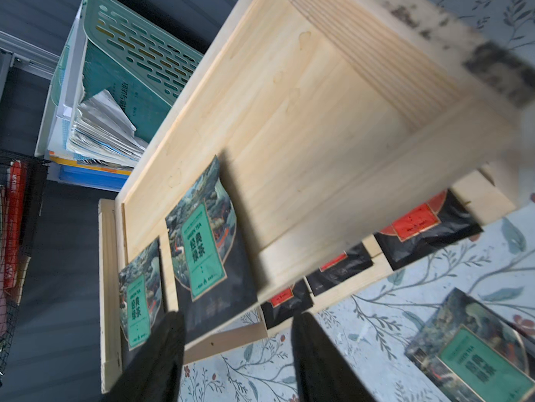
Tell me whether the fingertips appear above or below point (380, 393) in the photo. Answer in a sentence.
The fingertips appear above point (380, 393) in the photo.

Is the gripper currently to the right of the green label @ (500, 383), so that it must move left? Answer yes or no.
No

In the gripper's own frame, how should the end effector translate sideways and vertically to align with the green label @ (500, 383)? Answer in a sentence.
It's 20.6cm to the right and 13.9cm down.

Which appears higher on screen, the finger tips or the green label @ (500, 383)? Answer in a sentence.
In the shot, the finger tips appear higher than the green label @ (500, 383).

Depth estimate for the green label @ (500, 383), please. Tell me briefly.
Depth: 20.5cm.

